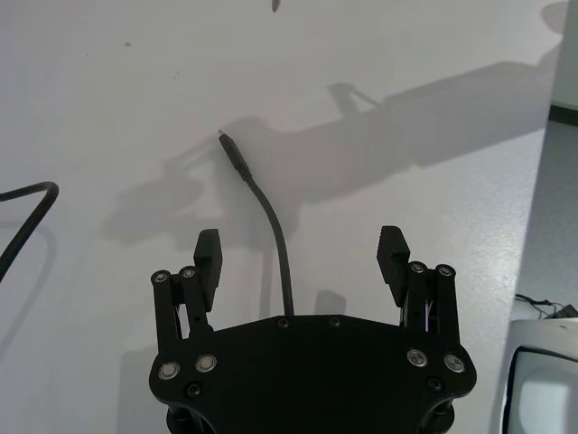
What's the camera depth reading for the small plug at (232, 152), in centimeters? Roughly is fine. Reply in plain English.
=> The estimated depth of the small plug at (232, 152) from the camera is 24 centimetres.
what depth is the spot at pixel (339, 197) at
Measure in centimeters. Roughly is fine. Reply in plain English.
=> The spot at pixel (339, 197) lies at roughly 22 centimetres from the camera.
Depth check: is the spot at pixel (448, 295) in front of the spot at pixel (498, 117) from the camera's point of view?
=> Yes.
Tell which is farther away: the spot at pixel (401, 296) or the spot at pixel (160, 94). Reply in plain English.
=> In terms of distance to the camera, between the spot at pixel (401, 296) and the spot at pixel (160, 94) the larger belongs to the spot at pixel (160, 94).
